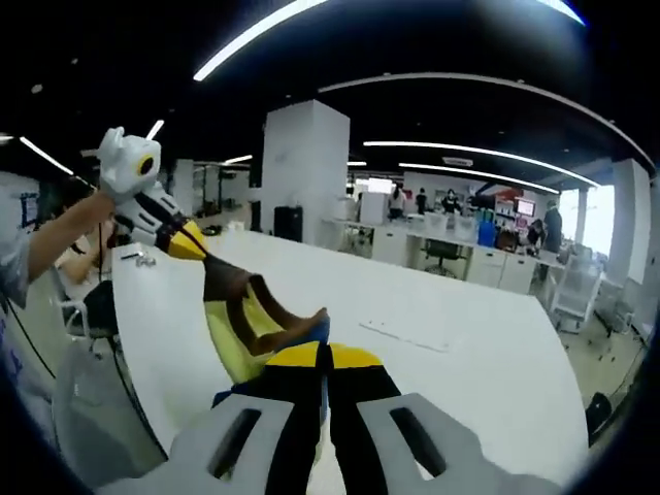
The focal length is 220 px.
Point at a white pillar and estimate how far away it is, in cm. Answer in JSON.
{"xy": [299, 165], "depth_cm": 297.3}
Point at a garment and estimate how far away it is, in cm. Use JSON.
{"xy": [248, 320], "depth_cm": 20.3}
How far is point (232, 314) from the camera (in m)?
0.201
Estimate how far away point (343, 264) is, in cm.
111.1
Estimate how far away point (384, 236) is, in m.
2.485
